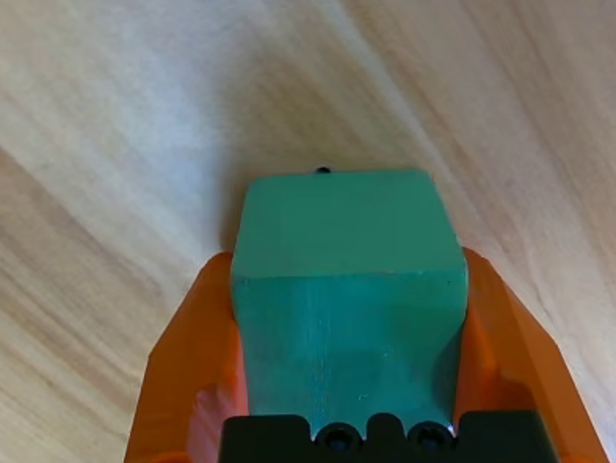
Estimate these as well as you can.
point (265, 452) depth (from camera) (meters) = 0.08
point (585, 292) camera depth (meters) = 0.15
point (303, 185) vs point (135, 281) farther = point (135, 281)
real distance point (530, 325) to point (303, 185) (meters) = 0.05
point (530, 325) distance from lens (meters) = 0.11
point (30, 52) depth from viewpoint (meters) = 0.13
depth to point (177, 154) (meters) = 0.14
